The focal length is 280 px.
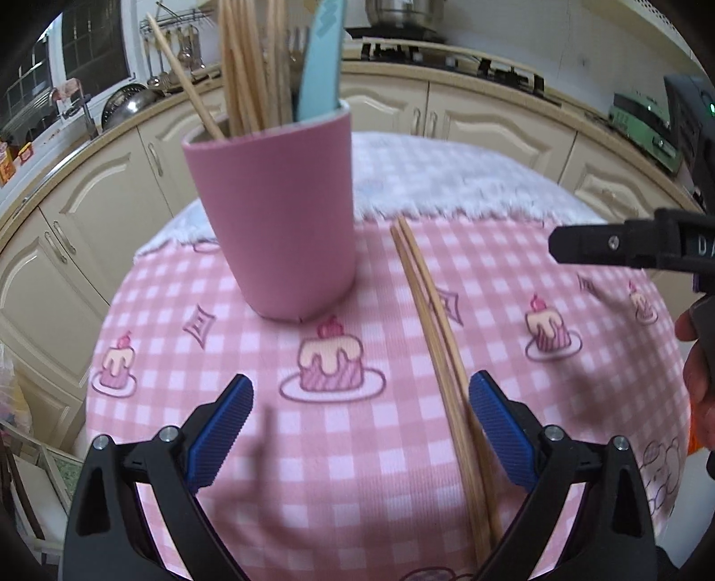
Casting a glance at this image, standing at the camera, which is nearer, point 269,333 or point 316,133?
point 316,133

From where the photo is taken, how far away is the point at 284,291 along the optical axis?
0.143 metres

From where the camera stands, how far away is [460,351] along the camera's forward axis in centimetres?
15.0

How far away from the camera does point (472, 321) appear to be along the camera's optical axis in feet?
0.532

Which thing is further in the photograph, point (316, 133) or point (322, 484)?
point (322, 484)

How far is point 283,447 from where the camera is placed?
118mm

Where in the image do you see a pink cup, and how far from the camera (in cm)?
(286, 215), 10.7 cm

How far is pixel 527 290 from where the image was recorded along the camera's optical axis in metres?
0.177

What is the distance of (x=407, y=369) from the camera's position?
0.144m

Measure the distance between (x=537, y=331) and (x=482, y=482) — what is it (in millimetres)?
104

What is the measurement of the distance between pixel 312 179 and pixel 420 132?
2.422 ft

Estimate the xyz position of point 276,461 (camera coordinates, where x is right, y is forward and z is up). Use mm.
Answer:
(-41, 113, -79)

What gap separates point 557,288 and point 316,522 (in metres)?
0.226

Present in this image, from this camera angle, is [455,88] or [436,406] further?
[455,88]

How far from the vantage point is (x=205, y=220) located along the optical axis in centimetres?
22.5

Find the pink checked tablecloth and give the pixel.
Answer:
(358, 447)

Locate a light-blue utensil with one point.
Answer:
(322, 58)

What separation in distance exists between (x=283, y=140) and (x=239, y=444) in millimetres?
138

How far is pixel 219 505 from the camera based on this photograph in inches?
3.73

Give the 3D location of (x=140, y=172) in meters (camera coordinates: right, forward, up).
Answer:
(-0.767, 0.650, 0.440)
